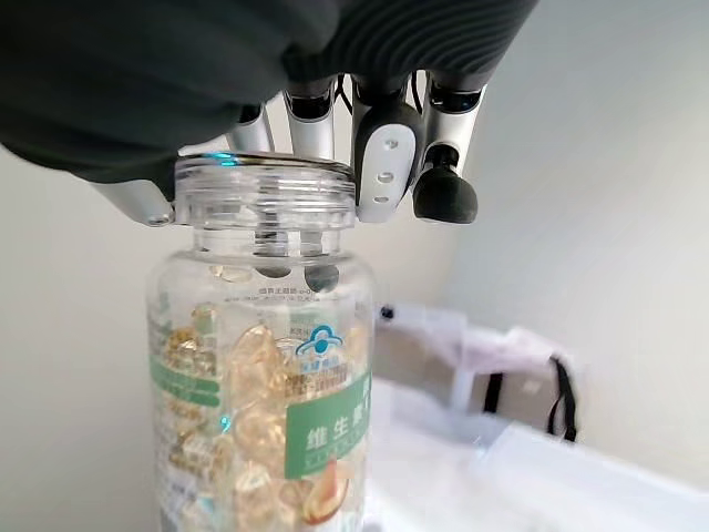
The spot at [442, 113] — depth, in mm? ~89 millimetres
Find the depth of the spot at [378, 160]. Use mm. ~93 millimetres
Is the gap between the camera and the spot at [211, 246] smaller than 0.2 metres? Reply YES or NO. YES
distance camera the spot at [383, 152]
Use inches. ~3.6 inches
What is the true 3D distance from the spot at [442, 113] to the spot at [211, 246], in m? ~0.069 metres
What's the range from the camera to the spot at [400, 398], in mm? ~529 millimetres
